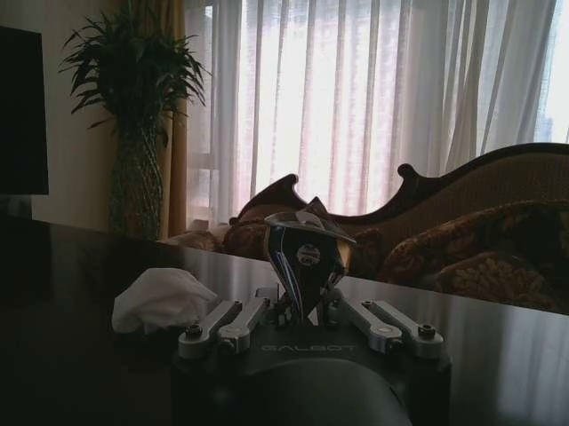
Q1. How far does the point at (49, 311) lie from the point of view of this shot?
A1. around 0.29 m

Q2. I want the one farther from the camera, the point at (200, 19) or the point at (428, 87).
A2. the point at (200, 19)

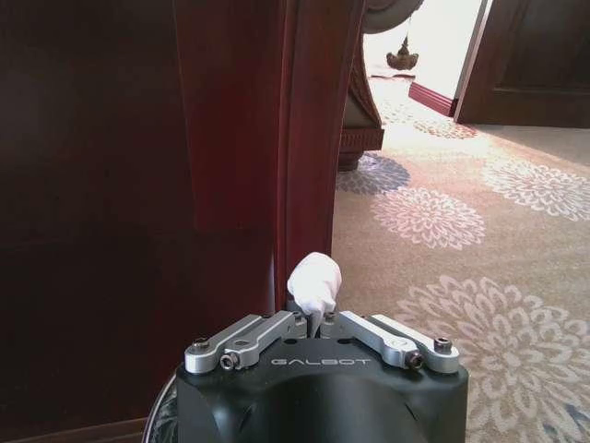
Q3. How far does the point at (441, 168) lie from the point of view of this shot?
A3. around 1.32 m

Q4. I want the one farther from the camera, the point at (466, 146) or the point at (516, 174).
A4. the point at (466, 146)

